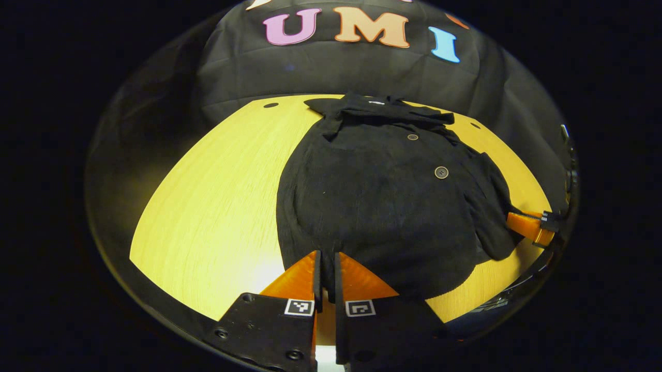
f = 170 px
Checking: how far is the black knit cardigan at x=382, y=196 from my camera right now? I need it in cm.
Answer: Roughly 18.0 centimeters.
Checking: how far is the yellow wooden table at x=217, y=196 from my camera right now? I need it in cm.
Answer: Roughly 18.7 centimeters.
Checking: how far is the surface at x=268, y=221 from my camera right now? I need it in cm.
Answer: Roughly 16.6 centimeters.
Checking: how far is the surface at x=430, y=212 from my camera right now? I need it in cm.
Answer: Roughly 16.0 centimeters.
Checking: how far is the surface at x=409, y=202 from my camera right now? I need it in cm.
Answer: Roughly 17.2 centimeters.
